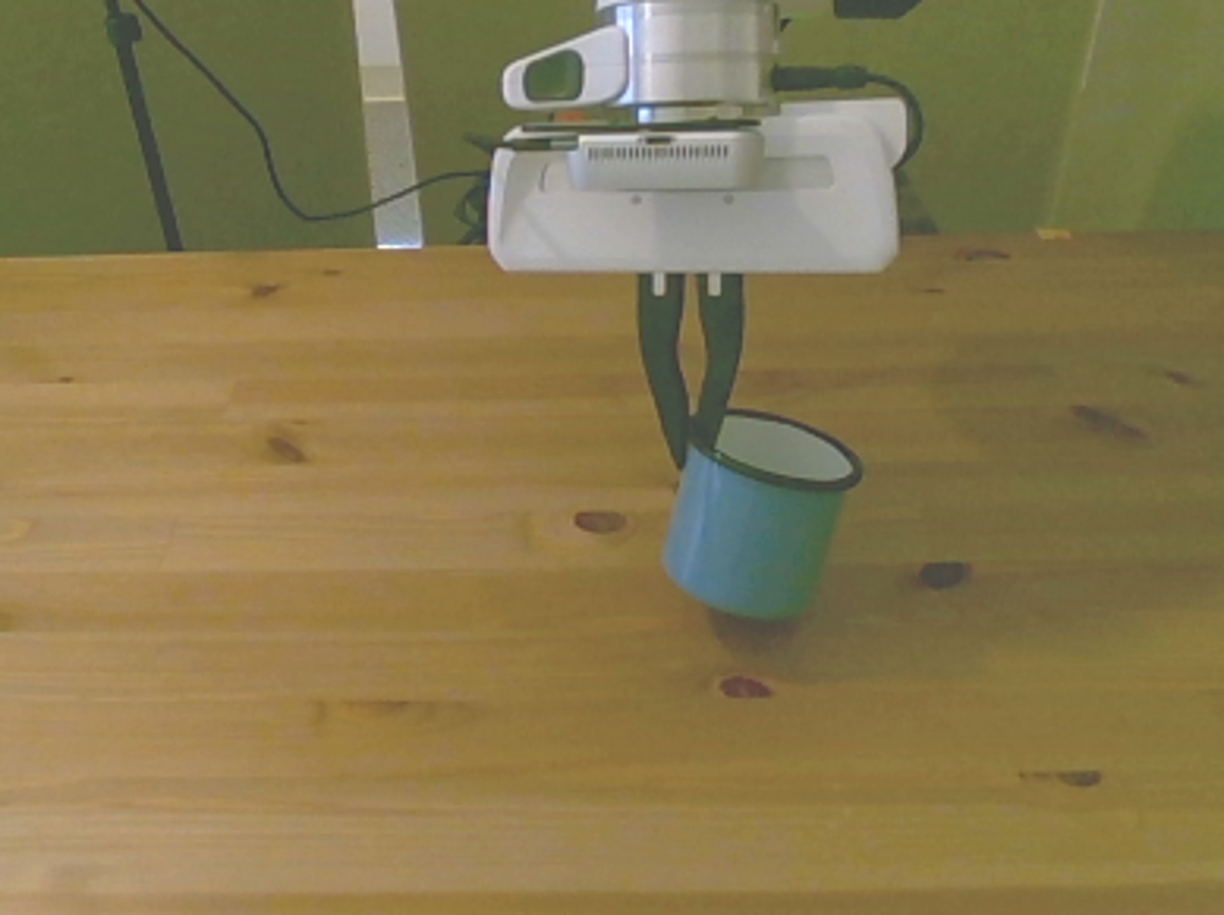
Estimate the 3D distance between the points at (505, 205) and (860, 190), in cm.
17.2
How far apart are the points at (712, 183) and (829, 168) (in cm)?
5.4
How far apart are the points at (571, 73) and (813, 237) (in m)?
0.14
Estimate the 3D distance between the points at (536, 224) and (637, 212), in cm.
5.2
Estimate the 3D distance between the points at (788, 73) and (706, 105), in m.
0.04
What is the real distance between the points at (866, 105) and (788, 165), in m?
0.04
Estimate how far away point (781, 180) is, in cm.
57.8
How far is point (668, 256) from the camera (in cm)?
59.9
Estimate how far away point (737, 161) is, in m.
0.58
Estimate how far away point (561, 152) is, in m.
0.61
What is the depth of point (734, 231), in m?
0.59
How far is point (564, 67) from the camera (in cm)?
58.5
